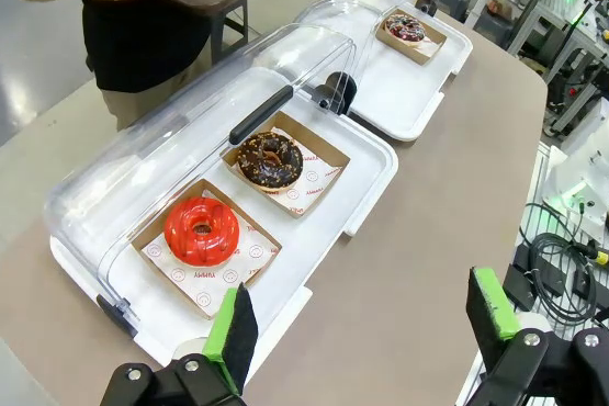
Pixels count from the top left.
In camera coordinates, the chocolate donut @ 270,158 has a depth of 591 mm.
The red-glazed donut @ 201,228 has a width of 93 mm.
